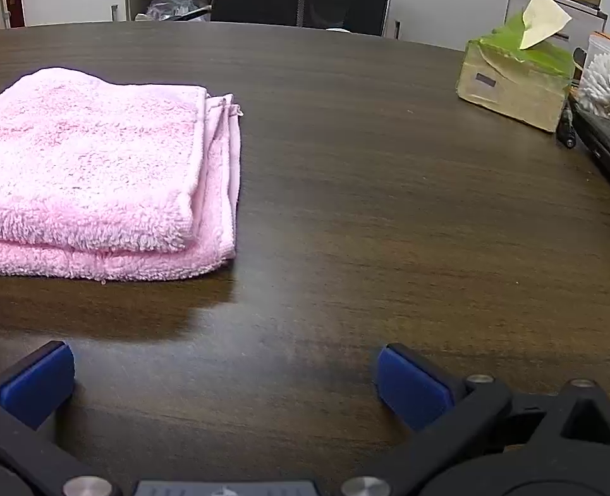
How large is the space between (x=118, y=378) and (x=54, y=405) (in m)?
0.032

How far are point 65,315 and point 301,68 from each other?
301 mm

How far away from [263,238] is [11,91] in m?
0.190

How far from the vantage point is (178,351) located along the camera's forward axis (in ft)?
0.495

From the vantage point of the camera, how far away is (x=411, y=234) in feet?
0.710

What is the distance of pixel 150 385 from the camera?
0.139 m

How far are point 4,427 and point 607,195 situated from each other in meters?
0.348

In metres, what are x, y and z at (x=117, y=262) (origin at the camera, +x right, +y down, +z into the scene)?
(-0.069, 0.005, 0.164)

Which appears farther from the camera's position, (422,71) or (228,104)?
(422,71)

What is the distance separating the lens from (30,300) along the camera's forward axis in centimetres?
15.7

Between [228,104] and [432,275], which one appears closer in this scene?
[432,275]

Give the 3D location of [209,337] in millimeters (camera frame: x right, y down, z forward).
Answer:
(-32, 31, 157)

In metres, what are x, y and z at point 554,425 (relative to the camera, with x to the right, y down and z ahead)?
(0.046, 0.031, 0.072)

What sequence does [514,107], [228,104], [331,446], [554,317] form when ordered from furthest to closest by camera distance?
[514,107], [228,104], [554,317], [331,446]

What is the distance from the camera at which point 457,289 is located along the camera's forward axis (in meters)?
0.191

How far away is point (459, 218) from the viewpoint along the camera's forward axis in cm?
23.1

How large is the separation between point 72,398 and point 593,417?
14.2cm

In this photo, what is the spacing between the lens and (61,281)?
16.6cm

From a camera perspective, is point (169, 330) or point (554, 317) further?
point (554, 317)

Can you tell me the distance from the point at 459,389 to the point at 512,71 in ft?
1.063

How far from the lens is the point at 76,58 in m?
0.376

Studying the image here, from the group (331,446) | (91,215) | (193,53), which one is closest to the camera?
(331,446)

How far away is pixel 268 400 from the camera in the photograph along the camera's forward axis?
0.142 meters
